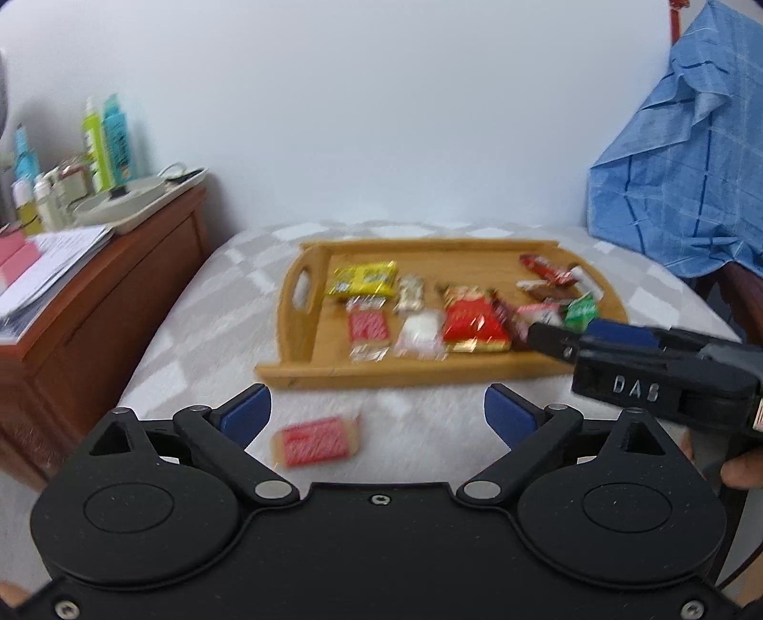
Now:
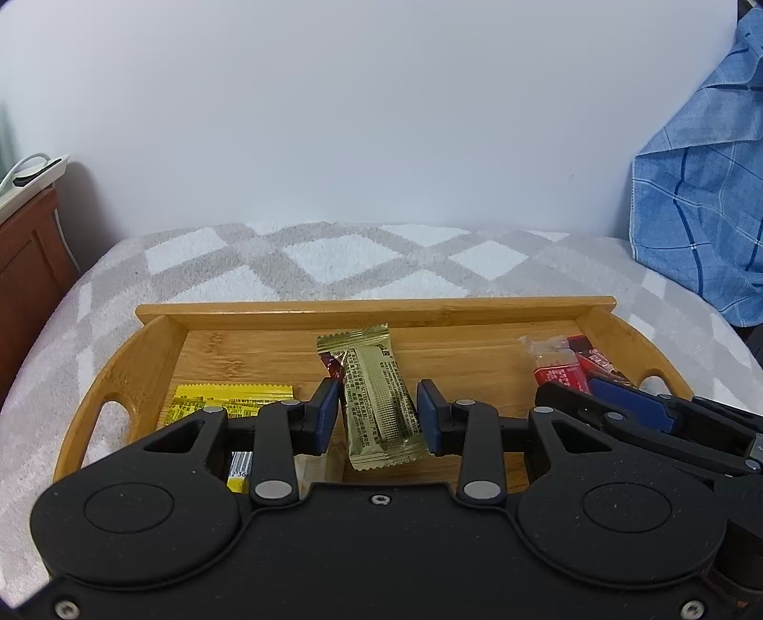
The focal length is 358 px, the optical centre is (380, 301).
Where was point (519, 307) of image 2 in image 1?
[500, 242]
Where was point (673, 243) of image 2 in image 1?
[621, 223]
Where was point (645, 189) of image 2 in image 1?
[599, 189]
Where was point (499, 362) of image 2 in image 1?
[490, 263]
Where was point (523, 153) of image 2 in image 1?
[509, 173]
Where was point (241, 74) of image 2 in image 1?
[336, 125]
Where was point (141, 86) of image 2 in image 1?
[267, 126]
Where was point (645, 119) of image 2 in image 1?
[595, 141]
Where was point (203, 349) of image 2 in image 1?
[342, 260]
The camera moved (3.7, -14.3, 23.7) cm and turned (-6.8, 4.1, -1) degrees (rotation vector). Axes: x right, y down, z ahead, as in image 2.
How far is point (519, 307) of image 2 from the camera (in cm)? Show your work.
In image 1: (500, 242)
Lens distortion: too large to triangulate
Depth ≈ 24.7 cm
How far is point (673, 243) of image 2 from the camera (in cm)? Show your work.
In image 1: (621, 223)
Lens distortion: too large to triangulate
Depth ≈ 37.8 cm
